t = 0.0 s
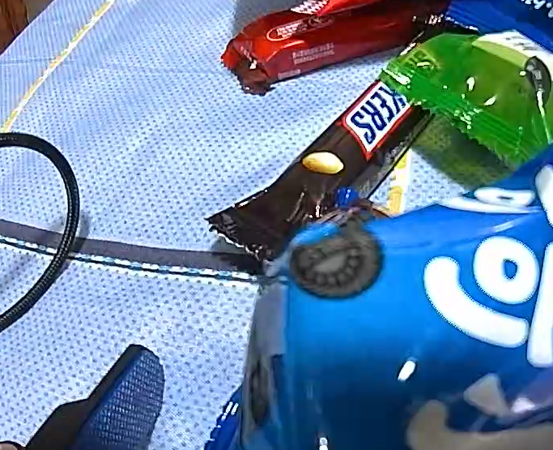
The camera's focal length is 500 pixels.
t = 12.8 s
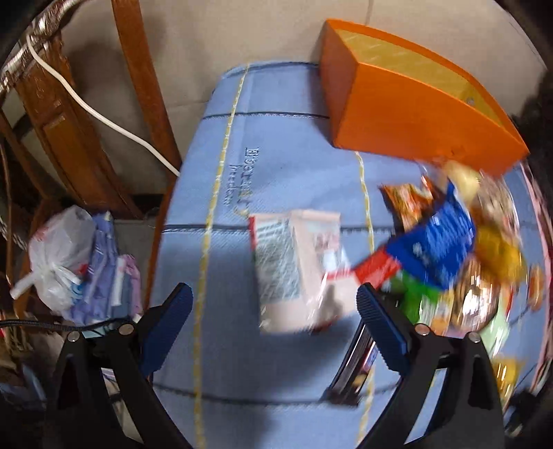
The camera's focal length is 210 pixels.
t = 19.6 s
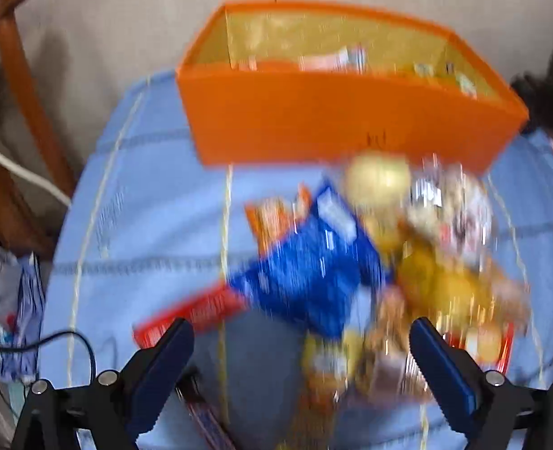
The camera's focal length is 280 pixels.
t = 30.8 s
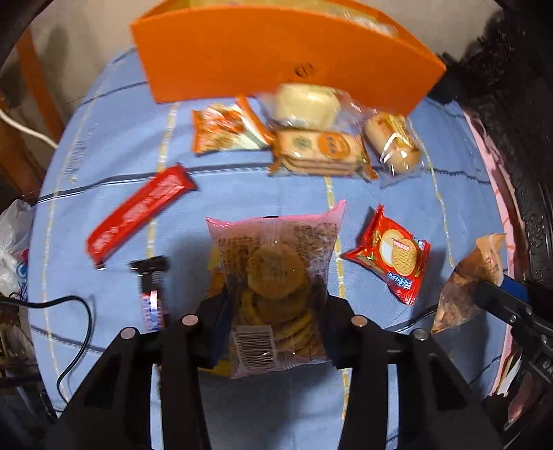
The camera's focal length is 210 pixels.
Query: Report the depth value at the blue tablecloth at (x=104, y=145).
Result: 17.4 centimetres
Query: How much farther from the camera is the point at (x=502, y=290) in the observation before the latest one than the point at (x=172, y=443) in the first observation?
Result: 5.9 centimetres
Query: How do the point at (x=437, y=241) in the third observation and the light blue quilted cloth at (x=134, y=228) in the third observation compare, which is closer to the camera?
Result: The point at (x=437, y=241) in the third observation
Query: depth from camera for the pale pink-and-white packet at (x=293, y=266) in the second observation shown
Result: 17.5 centimetres
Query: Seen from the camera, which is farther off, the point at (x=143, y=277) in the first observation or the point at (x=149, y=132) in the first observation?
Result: The point at (x=149, y=132) in the first observation
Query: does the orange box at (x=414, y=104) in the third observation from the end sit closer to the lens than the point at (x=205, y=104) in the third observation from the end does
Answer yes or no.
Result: Yes
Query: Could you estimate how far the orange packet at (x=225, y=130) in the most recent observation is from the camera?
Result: 17.3 centimetres
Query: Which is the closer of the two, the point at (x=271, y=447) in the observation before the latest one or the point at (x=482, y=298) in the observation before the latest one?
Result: The point at (x=482, y=298) in the observation before the latest one
